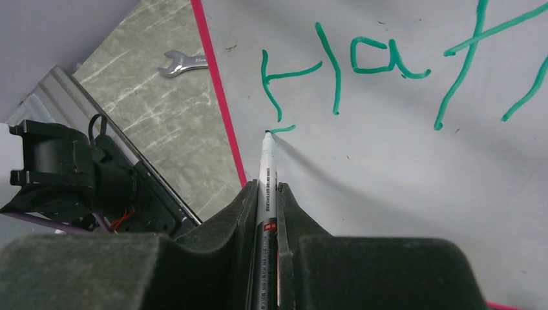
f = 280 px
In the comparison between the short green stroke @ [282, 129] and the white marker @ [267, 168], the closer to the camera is the white marker.
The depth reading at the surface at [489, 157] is 16 cm.
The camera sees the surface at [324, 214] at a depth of 23 cm.
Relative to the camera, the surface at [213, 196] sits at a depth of 36 cm.
